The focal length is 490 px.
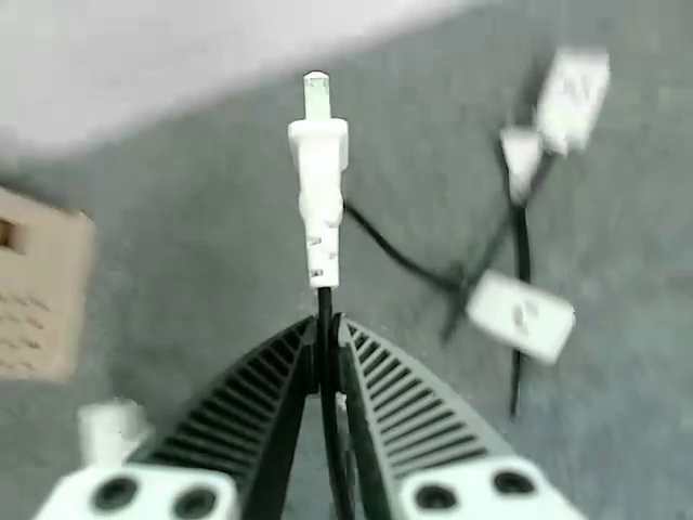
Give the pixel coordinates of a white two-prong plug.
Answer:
(319, 184)

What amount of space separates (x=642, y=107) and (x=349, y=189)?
0.184m

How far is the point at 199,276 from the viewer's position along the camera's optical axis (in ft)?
1.211

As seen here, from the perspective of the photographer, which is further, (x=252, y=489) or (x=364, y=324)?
(x=364, y=324)

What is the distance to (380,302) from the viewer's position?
1.022 feet

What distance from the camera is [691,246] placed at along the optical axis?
25.8 centimetres

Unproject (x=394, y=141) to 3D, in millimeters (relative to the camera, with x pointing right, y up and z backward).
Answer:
(34, 84, -340)

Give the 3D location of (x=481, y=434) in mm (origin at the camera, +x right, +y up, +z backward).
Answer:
(24, -30, -85)

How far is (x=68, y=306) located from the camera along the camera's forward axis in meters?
0.404

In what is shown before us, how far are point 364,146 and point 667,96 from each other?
0.607ft

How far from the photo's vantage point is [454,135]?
325 millimetres

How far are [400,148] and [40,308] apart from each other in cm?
30.2

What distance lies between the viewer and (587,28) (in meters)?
0.312

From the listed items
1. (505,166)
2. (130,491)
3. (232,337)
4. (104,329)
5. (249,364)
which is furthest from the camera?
(104,329)

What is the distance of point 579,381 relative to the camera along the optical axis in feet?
0.856

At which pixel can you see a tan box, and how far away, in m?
[38,286], 0.384 m

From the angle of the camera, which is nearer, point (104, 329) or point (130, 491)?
point (130, 491)

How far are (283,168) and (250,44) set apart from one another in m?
0.115

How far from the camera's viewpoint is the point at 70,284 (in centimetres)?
40.7
